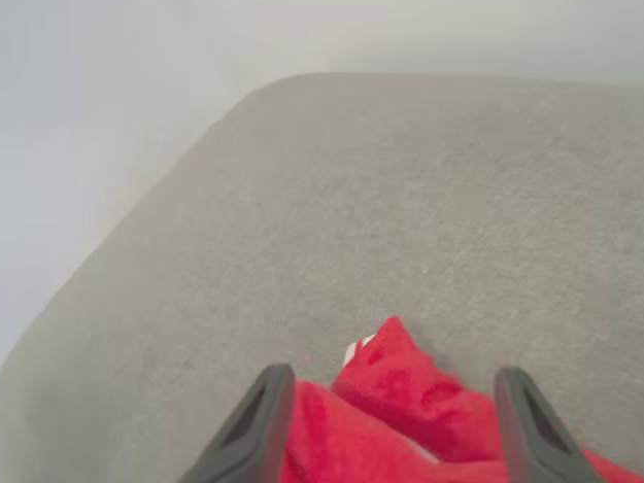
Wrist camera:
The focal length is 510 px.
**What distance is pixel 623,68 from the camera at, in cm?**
The distance from the camera to pixel 623,68 is 44.7 cm.

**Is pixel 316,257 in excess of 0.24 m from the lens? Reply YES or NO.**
YES.

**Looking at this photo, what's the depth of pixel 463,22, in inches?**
In camera coordinates, pixel 463,22 has a depth of 21.1 in.

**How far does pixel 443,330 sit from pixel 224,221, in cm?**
The distance from pixel 224,221 to pixel 443,330 is 26.3 cm.

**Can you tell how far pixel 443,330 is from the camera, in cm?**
Pixel 443,330 has a depth from the camera of 26.5 cm.

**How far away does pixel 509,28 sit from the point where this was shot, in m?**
Pixel 509,28 lies at roughly 0.504 m from the camera.

